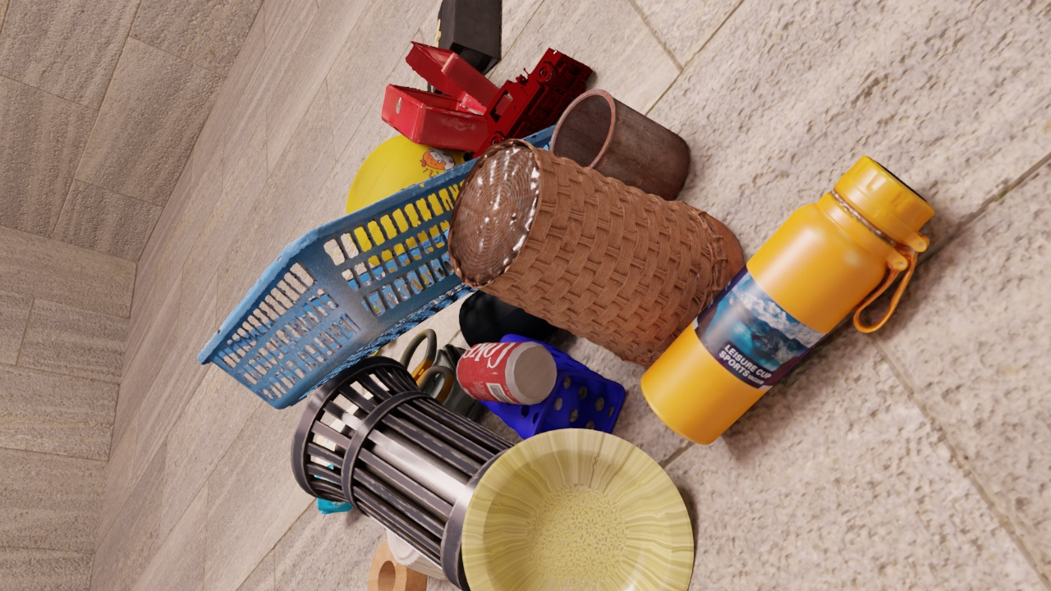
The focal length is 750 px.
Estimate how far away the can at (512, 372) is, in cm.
67.2
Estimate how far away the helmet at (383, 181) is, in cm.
106.5
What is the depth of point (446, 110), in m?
0.973
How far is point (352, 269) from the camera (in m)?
0.689
